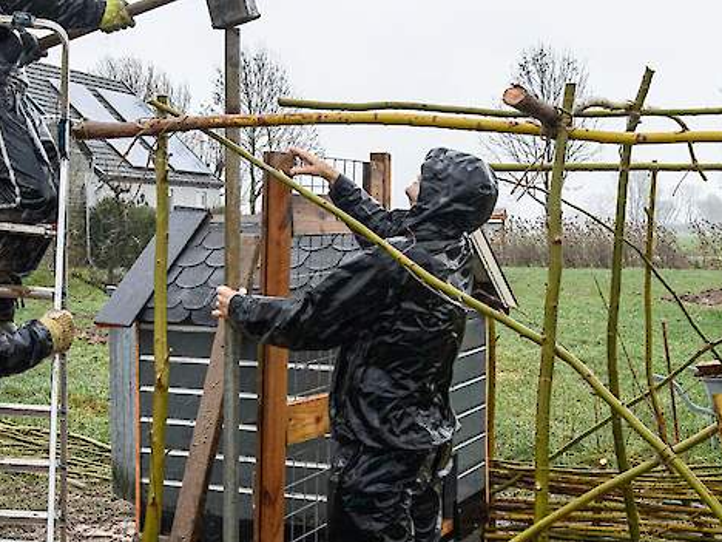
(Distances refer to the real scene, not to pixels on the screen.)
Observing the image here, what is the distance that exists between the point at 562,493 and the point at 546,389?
472cm

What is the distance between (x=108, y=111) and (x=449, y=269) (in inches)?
845

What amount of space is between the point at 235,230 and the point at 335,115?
4.10 feet

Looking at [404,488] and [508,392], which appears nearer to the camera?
[404,488]

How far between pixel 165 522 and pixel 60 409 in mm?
1714

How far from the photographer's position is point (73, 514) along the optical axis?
7.37 metres

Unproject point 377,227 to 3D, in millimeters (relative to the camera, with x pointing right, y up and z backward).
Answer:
(59, 164, -4228)

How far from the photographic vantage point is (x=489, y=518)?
6.92m

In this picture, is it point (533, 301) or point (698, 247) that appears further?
point (698, 247)

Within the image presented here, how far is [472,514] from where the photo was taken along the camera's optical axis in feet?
22.1

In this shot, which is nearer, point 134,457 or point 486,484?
point 134,457

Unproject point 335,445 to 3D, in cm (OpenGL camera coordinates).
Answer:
(-10, -67, -416)

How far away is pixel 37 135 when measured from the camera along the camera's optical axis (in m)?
4.29

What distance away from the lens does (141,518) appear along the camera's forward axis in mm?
5694

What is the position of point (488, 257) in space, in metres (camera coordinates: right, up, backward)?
(0.77, 0.08, -6.72)

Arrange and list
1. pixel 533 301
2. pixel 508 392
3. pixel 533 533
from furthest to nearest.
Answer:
pixel 533 301 > pixel 508 392 > pixel 533 533

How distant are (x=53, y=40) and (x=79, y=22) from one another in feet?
0.81

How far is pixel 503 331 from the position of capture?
17.0 m

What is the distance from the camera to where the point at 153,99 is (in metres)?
3.49

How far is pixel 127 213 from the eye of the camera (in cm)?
2185

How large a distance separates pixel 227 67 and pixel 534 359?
11617 millimetres

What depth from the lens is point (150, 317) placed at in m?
5.55

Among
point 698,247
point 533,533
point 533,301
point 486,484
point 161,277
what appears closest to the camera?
point 533,533
